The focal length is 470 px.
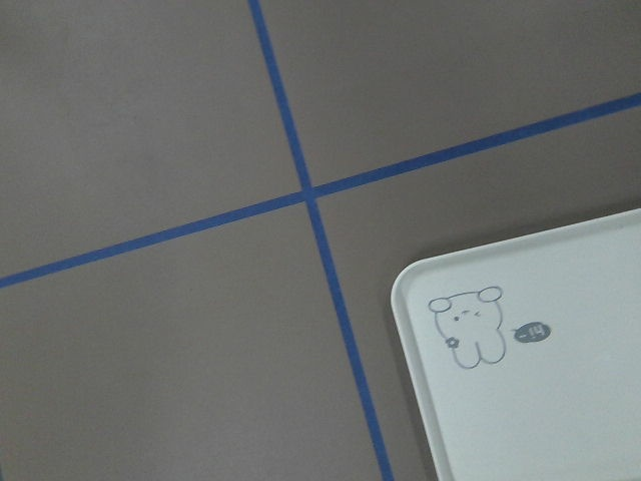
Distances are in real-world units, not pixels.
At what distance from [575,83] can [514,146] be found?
0.067 m

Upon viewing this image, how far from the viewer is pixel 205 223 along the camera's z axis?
0.431 m

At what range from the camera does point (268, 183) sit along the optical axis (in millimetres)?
422

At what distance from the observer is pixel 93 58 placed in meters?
0.453

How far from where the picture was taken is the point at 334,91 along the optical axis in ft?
1.339

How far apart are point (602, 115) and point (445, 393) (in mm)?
258

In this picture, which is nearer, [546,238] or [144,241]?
[546,238]

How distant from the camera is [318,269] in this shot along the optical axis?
16.38 inches

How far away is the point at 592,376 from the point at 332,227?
0.244 meters

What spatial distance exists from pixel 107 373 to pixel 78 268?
10.8 centimetres

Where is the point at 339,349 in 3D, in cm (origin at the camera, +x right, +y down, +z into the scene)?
(1.6, 9.5, 41.5)

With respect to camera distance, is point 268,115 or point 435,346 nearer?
point 435,346

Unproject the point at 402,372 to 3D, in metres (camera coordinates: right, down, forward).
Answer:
(0.071, 0.112, 0.406)

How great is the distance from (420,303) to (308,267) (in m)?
0.102

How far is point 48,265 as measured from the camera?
468mm

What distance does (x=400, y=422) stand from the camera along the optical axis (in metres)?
0.407

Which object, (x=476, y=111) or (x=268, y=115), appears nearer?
(x=476, y=111)

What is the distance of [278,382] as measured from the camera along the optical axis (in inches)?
16.83

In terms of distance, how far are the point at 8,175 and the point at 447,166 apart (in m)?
0.435

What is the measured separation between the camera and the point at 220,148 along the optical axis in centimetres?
43.0

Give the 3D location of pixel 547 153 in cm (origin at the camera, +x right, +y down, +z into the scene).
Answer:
(18.3, -7.2, 37.6)
